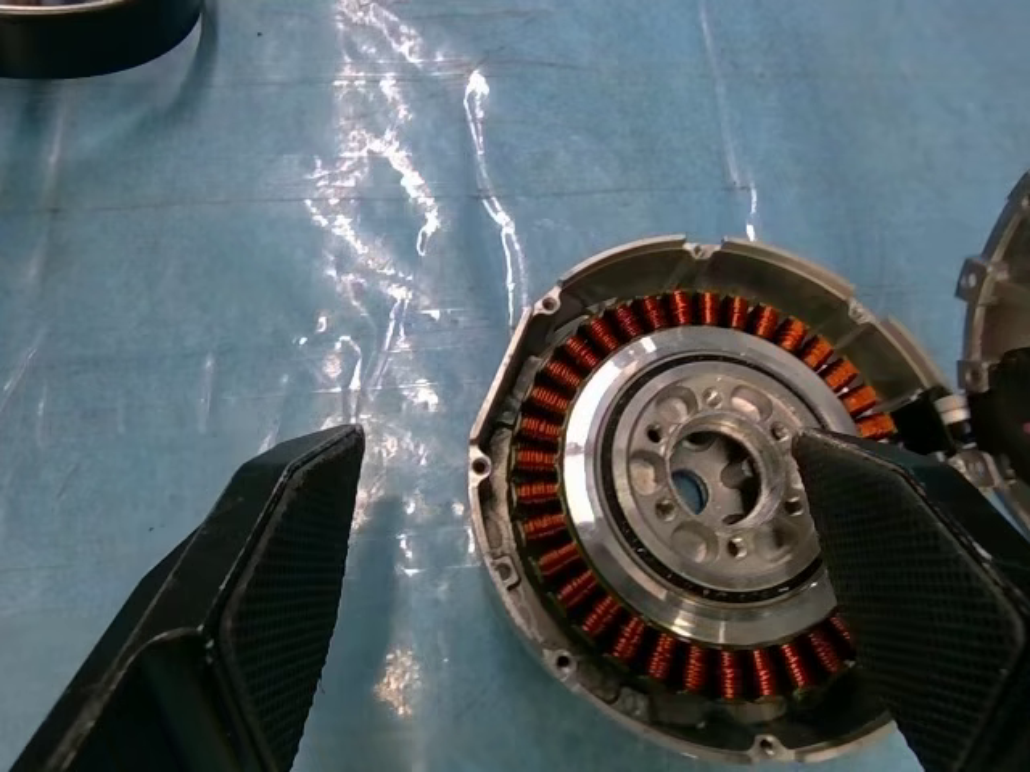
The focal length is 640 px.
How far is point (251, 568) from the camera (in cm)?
6.4
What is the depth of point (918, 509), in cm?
7.1
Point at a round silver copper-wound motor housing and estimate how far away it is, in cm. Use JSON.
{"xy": [641, 521], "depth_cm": 10.8}
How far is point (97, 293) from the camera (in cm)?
14.3
